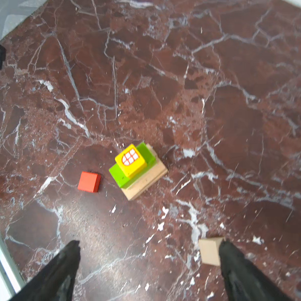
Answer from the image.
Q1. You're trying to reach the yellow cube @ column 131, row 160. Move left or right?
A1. left

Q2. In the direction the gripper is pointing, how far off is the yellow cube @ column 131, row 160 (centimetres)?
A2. 12.3 cm

